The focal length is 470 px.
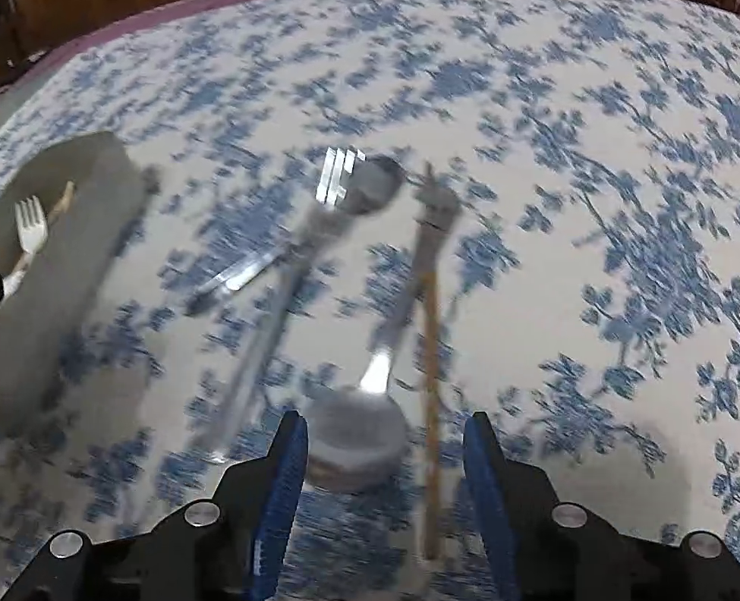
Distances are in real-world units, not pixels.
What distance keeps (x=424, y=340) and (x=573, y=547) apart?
138 mm

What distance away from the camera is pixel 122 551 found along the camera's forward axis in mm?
70

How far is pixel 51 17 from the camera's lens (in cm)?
126.3

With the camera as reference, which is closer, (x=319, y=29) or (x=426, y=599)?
(x=426, y=599)

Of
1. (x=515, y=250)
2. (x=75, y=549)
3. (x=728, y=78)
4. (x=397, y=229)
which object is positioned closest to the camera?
(x=75, y=549)

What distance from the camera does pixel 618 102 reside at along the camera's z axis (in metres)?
0.28

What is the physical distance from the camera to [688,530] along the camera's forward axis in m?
0.13

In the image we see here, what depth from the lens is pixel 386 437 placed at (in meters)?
0.17

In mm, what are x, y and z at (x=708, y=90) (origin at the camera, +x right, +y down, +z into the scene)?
(276, -176, 281)

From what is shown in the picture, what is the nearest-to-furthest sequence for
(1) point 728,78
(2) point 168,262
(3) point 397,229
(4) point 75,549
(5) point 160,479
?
(4) point 75,549 → (5) point 160,479 → (3) point 397,229 → (2) point 168,262 → (1) point 728,78

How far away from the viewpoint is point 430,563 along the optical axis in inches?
5.86

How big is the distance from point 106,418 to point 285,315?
0.11 meters

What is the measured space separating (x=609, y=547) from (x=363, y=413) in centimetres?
12.6

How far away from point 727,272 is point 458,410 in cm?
16.1

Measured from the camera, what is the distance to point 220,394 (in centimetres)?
20.6

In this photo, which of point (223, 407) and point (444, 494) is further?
point (223, 407)

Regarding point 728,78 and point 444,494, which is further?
point 728,78

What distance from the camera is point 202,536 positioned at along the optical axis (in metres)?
0.07

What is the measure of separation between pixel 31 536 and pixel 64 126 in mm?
479

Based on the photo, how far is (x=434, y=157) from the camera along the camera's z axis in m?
0.27

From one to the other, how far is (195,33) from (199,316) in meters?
0.49

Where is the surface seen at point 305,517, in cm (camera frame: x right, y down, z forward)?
(-2.6, 8.4, 16.7)

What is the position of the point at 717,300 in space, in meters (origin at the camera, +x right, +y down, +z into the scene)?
(0.170, -0.001, 0.183)
